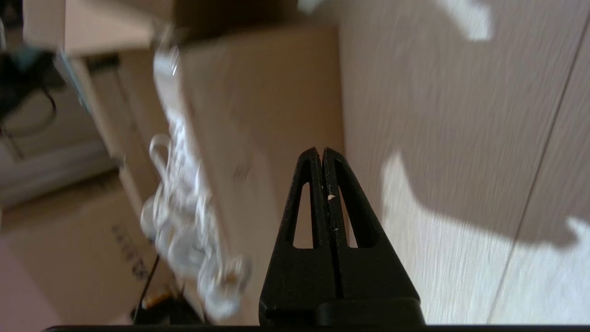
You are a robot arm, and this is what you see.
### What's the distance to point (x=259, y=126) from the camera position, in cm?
19.1 centimetres

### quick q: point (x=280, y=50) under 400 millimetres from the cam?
yes

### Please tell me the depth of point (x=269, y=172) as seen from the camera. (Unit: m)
0.207 metres

